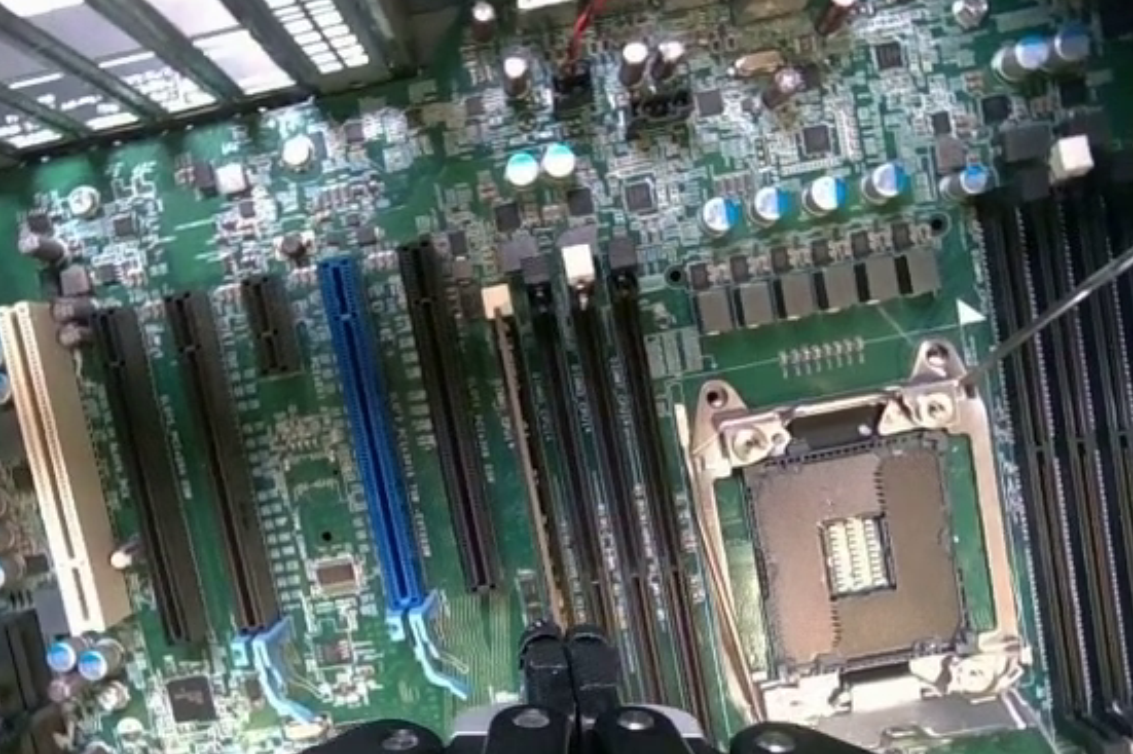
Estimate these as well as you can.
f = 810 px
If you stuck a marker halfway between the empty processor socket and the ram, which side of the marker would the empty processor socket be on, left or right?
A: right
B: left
A
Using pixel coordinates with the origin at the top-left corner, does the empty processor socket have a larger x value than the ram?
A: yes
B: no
A
